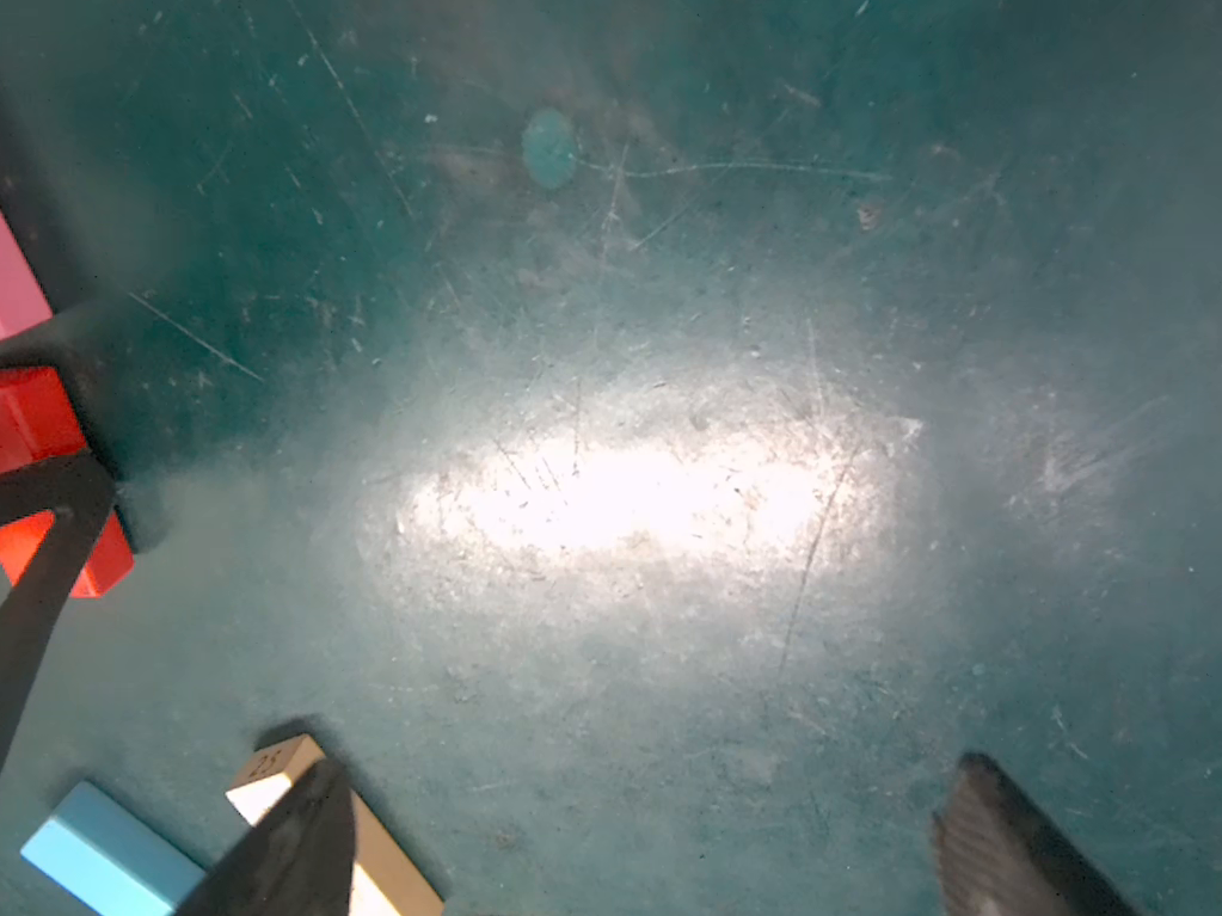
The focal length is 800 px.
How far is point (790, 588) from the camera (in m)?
0.201
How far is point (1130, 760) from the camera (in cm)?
20.3
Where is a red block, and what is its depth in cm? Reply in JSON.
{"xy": [2, 418], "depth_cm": 20.1}
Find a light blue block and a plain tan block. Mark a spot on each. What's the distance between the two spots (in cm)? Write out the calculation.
Light blue block: pixel (98, 852), depth ≈ 26.7 cm
Plain tan block: pixel (392, 901), depth ≈ 25.3 cm
Gap across the image ≈ 10.3 cm
Depth gap = 26.7 - 25.3 = 1.4 cm
Distance = sqrt(gap across the image^2 + depth gap^2) = sqrt(10.3^2 + 1.4^2) = 10.4 cm
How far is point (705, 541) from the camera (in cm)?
19.9
